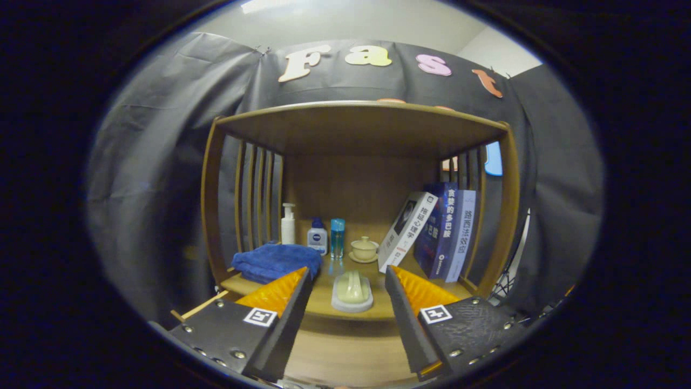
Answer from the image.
closer to camera (the lidded cup seen at (364, 249) vs the folded blue towel seen at (276, 261)) - The folded blue towel
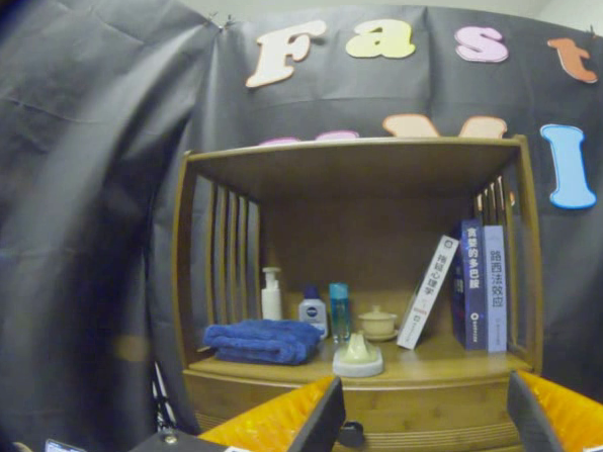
closer to camera (the white lidded dish seen at (359, 360) vs the folded blue towel seen at (261, 341)) - The white lidded dish
